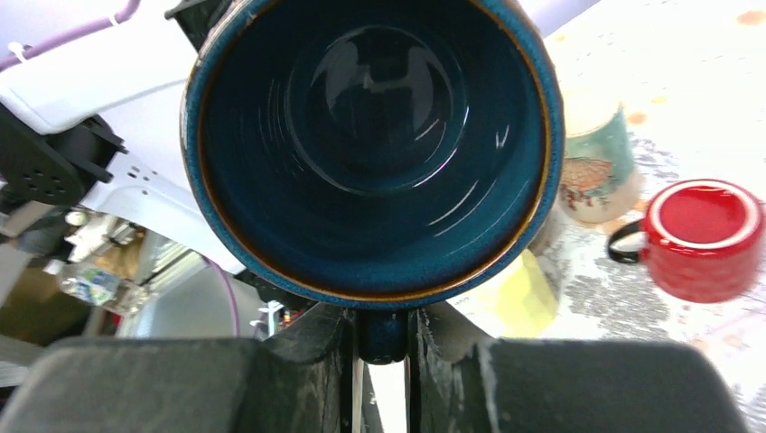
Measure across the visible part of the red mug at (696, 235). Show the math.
Physical size ≈ 11.1 cm
Endpoints: (664, 289), (729, 182)
Size in the image = √((729 − 664)² + (289 − 182)²) = 125 px
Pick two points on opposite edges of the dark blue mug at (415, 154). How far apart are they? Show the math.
Physical size ≈ 8.6 cm
Endpoints: (184, 154), (562, 154)
Size in the image = 562 − 184 = 378 px
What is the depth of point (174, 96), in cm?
68.4
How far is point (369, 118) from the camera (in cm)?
12.7
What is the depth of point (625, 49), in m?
0.596
